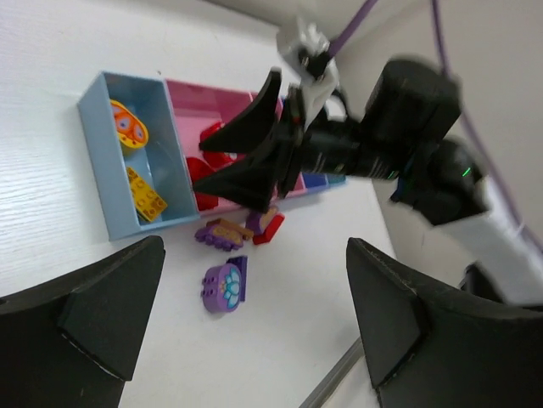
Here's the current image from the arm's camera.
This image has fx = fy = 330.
(1) From which side should air be blown at the light blue bin at pixel [159, 161] to move it toward the photo's middle, right or left?
Solution: left
(2) To centre the light blue bin at pixel [159, 161] in the photo, should the light blue bin at pixel [159, 161] be slid left or right, as seen from the camera?
Solution: right
